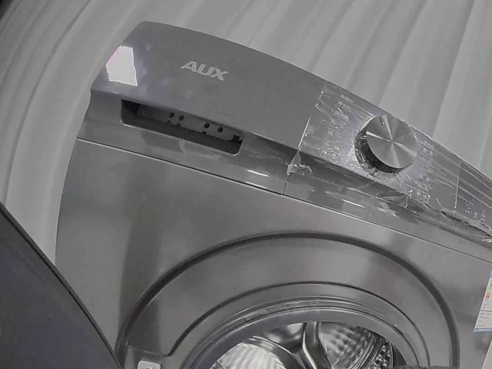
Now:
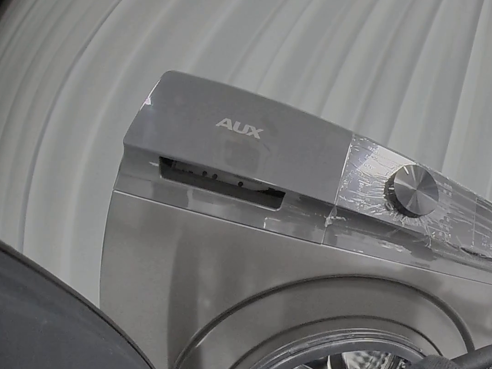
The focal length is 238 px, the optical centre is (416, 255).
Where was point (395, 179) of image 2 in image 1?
[368, 130]
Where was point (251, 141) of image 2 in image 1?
[214, 83]
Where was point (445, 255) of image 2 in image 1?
[424, 218]
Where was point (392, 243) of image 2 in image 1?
[364, 199]
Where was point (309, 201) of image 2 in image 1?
[271, 146]
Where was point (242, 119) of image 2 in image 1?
[207, 62]
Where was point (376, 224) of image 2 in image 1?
[345, 176]
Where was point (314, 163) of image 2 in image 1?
[279, 107]
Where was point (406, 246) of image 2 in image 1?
[379, 204]
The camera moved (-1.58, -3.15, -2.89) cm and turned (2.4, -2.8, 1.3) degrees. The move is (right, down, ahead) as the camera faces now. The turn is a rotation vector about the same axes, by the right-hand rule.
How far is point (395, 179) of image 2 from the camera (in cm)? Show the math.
Same point in image 1: (368, 130)
Lens distortion: too large to triangulate
Estimated depth ≈ 24.6 cm
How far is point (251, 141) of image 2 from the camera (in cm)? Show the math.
Same point in image 1: (214, 83)
Lens distortion: too large to triangulate
Estimated depth ≈ 17.5 cm
